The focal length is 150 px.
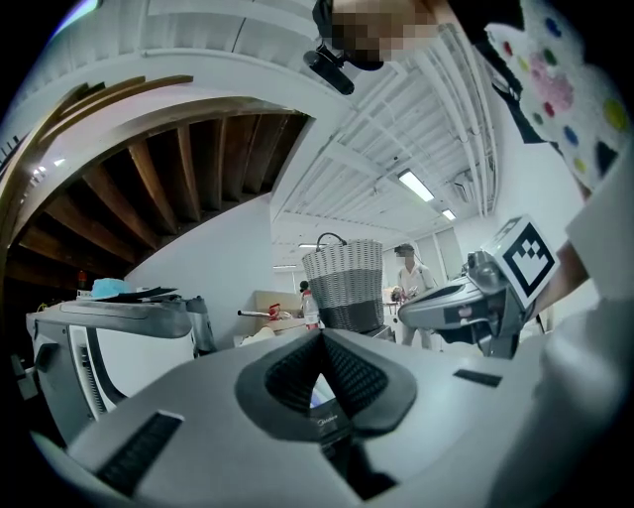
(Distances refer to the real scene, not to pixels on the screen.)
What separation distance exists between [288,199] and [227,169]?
101.3 cm

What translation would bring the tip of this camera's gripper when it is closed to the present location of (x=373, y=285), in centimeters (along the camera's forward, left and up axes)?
(55.3, -26.1, -9.7)

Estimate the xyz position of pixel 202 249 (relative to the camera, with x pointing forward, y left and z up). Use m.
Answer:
(1.432, 1.275, 0.042)

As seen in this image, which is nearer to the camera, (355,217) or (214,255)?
(214,255)

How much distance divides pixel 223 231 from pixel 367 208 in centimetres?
275.0

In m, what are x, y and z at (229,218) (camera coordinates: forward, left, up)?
(1.674, 1.082, 0.429)

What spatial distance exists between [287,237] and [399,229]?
11.592 ft

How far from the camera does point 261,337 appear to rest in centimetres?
55.7

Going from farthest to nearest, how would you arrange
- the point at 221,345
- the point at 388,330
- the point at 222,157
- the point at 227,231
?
the point at 227,231 > the point at 221,345 > the point at 222,157 > the point at 388,330

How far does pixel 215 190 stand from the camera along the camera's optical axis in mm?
1239

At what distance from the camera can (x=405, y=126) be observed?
3.837 feet

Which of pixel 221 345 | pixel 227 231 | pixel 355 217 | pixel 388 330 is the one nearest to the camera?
pixel 388 330

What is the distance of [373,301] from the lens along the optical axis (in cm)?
64.9

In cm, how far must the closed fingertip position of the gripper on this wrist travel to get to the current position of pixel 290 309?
174.3

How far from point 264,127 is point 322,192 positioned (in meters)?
1.518

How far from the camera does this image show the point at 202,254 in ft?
4.670

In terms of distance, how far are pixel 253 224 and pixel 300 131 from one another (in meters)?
1.242

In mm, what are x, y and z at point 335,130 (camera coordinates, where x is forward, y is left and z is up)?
(1121, -170, 1114)

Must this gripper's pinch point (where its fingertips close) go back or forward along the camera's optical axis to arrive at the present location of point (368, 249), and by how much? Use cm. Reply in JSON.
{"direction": "forward", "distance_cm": 54.5}

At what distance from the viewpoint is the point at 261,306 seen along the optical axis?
1590 millimetres

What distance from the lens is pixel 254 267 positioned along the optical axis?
176.5 centimetres

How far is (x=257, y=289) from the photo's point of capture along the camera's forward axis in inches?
68.10

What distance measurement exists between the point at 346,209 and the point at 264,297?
7.718 feet

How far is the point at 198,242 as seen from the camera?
1.416 metres

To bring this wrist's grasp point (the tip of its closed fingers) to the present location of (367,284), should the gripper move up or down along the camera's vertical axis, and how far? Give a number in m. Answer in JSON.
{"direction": "down", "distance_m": 0.087}

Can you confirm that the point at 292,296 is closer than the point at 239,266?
No

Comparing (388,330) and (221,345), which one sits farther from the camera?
(221,345)
